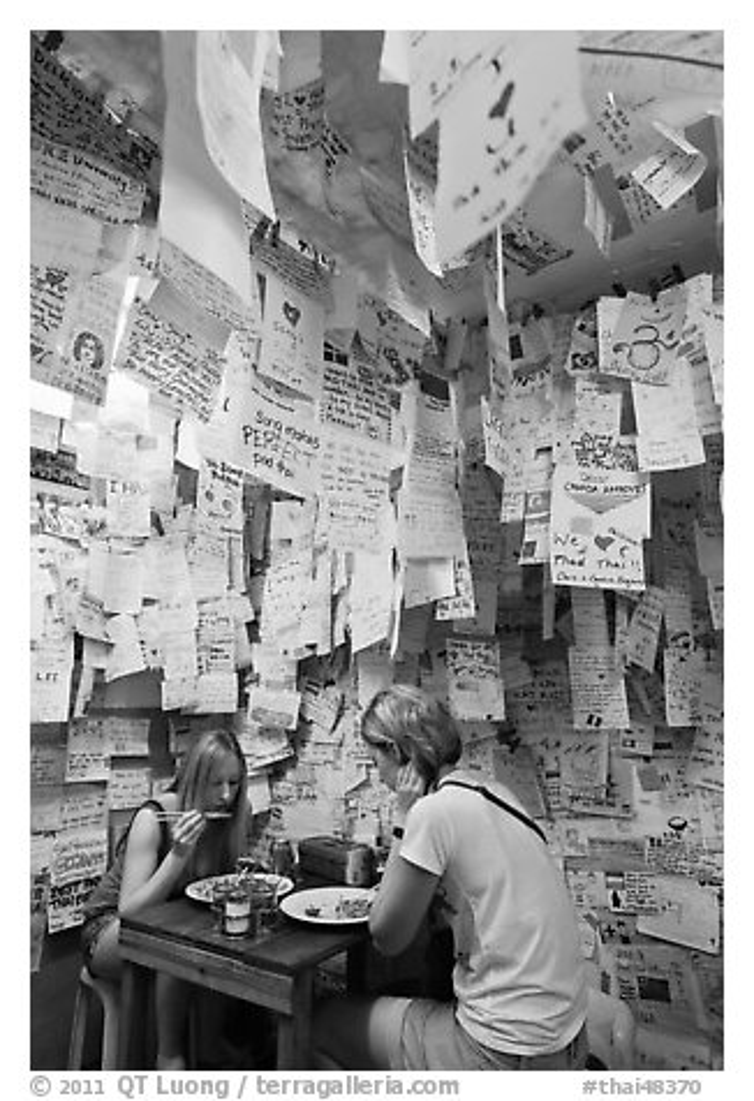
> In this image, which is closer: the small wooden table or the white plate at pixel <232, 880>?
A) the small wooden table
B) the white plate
A
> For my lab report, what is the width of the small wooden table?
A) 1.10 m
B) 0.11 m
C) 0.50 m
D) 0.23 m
C
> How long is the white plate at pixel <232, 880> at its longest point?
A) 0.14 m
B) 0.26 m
B
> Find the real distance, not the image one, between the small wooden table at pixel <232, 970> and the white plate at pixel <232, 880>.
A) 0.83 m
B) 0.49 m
B
